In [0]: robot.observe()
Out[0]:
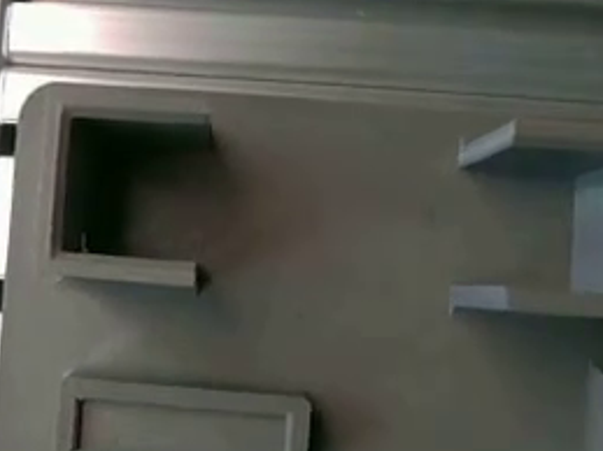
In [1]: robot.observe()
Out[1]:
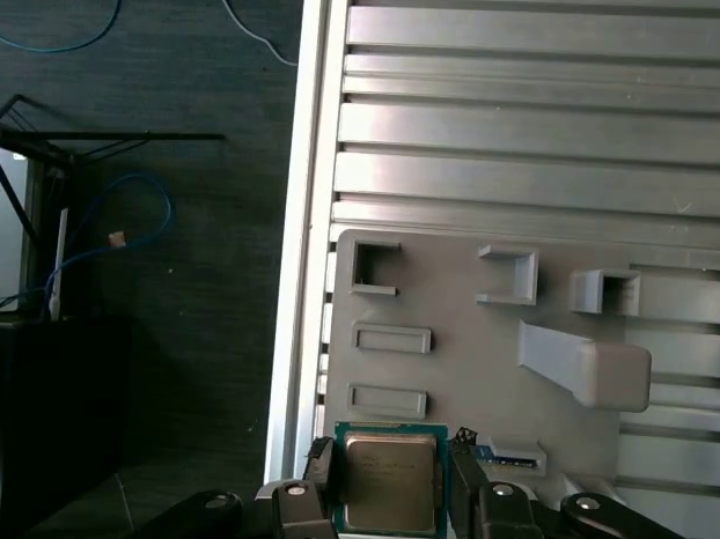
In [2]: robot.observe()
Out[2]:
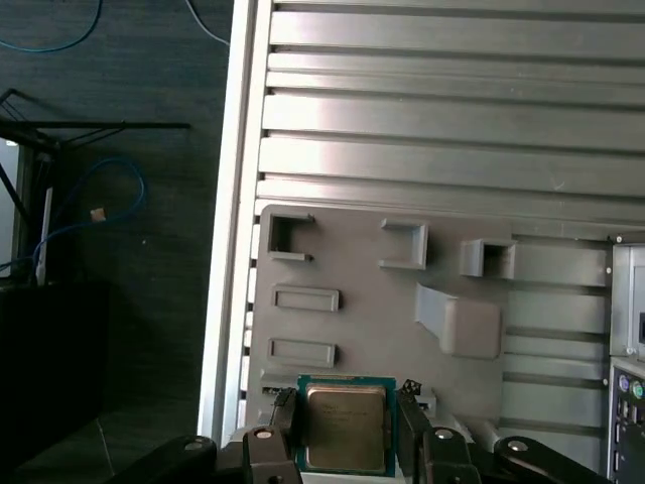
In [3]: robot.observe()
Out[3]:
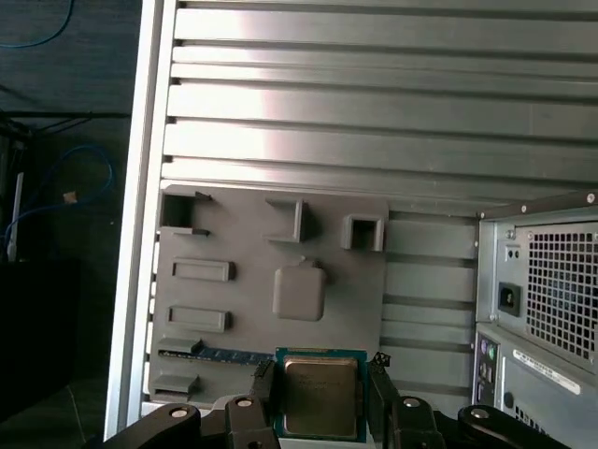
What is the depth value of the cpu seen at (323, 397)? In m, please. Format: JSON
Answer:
{"result_m": 0.145}
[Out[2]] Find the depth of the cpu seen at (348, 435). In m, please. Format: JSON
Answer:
{"result_m": 0.146}
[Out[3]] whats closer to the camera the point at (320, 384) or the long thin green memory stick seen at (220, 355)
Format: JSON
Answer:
{"result": "point at (320, 384)"}
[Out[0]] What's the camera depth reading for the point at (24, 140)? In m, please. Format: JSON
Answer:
{"result_m": 0.223}
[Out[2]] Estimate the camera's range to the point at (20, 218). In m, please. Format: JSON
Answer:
{"result_m": 1.150}
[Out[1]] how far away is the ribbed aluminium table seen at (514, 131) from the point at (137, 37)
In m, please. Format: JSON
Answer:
{"result_m": 1.328}
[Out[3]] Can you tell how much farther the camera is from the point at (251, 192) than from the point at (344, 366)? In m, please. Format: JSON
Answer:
{"result_m": 0.210}
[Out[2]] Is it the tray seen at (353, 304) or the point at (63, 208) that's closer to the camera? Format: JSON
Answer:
{"result": "tray seen at (353, 304)"}
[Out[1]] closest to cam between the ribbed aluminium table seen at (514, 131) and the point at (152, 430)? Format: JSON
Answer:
{"result": "ribbed aluminium table seen at (514, 131)"}
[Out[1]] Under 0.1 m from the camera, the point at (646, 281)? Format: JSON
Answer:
{"result": false}
